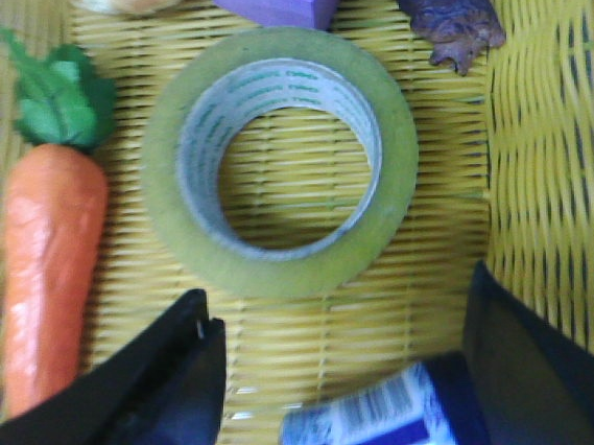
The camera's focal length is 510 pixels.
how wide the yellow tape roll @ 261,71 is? 109 millimeters
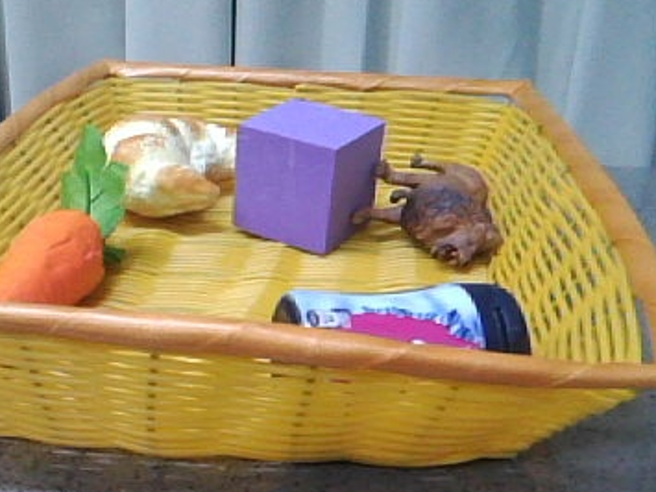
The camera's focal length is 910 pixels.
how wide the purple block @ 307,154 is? 79 millimeters
